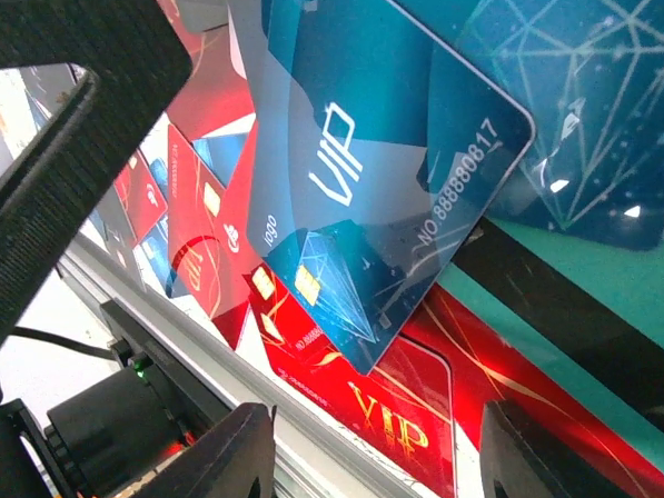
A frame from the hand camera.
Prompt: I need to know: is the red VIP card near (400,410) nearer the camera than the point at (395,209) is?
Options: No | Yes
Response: No

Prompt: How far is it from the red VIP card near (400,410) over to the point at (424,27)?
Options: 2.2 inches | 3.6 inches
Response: 3.6 inches

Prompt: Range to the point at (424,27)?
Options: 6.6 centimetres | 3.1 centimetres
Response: 6.6 centimetres

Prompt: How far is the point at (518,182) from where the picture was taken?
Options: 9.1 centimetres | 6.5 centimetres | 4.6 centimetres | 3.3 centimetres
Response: 6.5 centimetres

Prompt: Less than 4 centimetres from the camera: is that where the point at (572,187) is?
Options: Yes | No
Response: No

